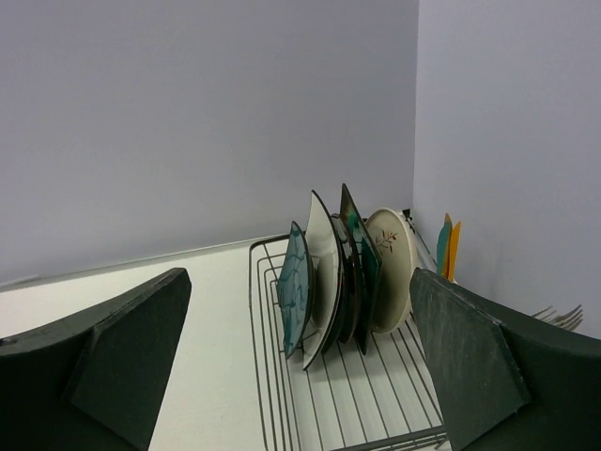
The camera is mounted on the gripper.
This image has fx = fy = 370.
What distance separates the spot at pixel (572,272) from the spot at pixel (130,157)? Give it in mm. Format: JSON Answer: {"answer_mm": 778}
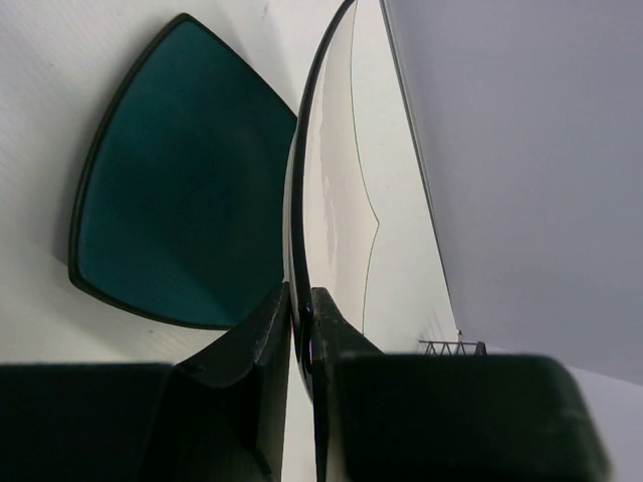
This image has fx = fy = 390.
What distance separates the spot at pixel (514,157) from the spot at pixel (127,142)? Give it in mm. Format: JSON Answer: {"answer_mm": 550}
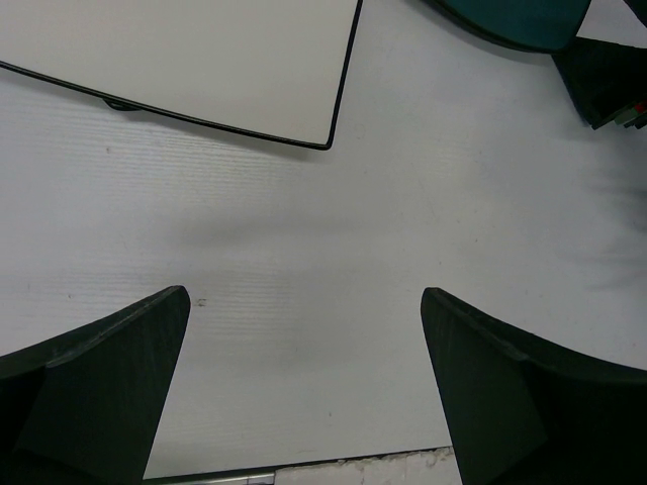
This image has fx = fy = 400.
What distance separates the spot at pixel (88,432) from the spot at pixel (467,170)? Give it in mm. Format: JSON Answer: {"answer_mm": 314}
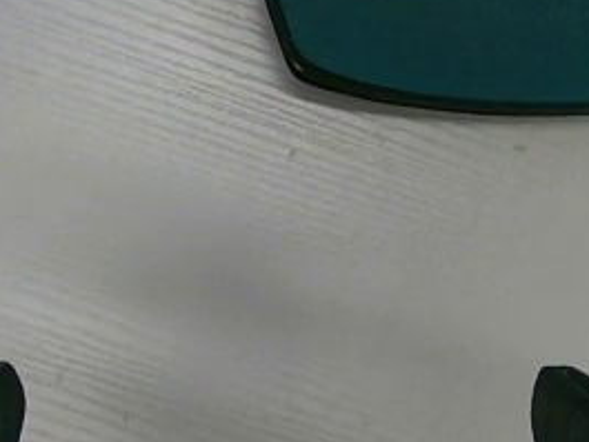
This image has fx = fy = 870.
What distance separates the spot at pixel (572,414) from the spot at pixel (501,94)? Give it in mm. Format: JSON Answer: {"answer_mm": 155}
